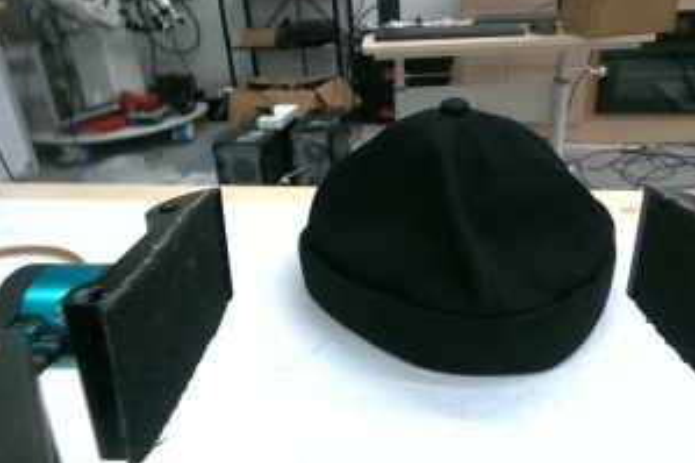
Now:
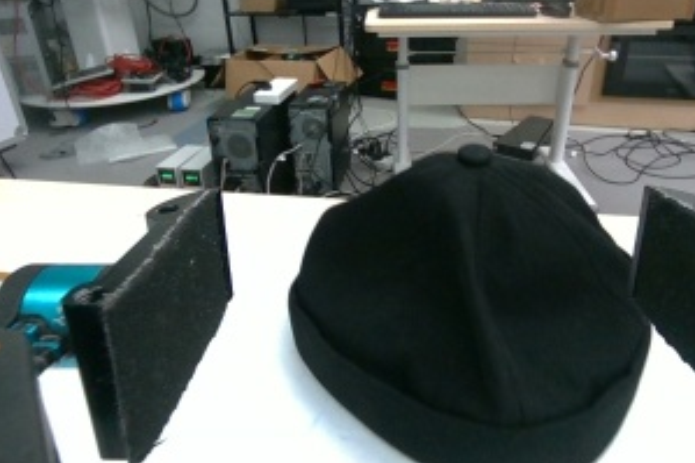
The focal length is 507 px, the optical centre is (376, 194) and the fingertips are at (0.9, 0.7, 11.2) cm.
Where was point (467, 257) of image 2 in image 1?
[450, 185]
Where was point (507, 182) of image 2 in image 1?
[483, 126]
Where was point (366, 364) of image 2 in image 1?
[367, 282]
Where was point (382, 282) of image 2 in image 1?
[379, 217]
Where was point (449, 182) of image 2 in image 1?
[433, 127]
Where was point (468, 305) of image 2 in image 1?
[452, 224]
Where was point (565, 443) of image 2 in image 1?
[541, 331]
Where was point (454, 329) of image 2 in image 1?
[441, 245]
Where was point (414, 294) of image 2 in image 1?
[407, 222]
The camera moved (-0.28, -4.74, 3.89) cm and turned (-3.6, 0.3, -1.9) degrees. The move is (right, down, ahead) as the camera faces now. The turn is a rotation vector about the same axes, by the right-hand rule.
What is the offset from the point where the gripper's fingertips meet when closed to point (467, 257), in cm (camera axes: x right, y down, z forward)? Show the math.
In image 1: (450, 185)
Lens distortion: small
With the camera's turn undone = (450, 185) rotated by (3.6, -0.3, 1.9) degrees = (448, 156)
Shift in y = 156 - 257 = -101 px
Pixels from centre = 156 - 194 = -38 px
Depth = (focal length × move down - pixels from centre × move ahead) / shift = (507 × (-4.74) - (-38) × 3.89) / (-101) = (-2403.18 - (-147.82)) / (-101) = -2255.36 / (-101) = 22.3 cm
Right of the camera = (x - centre x) × depth / focal length = (467 - 376) × 22.3 / 507 = 4.0 cm
Down from the camera = (y - centre y) × depth / focal length = (257 - 194) × 22.3 / 507 = 2.8 cm
From the fingertips = (right, down, depth) - fingertips = (4.0, 2.8, 22.3) - (0.9, 0.7, 11.2) = (3.1, 2.1, 11.1) cm
Is that point where the fingertips would close? no
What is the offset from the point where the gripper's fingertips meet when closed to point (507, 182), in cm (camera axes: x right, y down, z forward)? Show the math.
In image 1: (483, 126)
Lens distortion: small
With the camera's turn undone = (483, 126) rotated by (3.6, -0.3, 1.9) degrees = (484, 97)
Shift in y = 97 - 182 = -85 px
Pixels from centre = 97 - 194 = -97 px
Depth = (focal length × move down - pixels from centre × move ahead) / shift = (507 × (-4.74) - (-97) × 3.89) / (-85) = (-2403.18 - (-377.33)) / (-85) = -2025.85 / (-85) = 23.8 cm
Right of the camera = (x - centre x) × depth / focal length = (507 - 376) × 23.8 / 507 = 6.1 cm
Down from the camera = (y - centre y) × depth / focal length = (182 - 194) × 23.8 / 507 = -0.6 cm
From the fingertips = (right, down, depth) - fingertips = (6.1, -0.6, 23.8) - (0.9, 0.7, 11.2) = (5.2, -1.3, 12.6) cm
Is that point where the fingertips would close? no
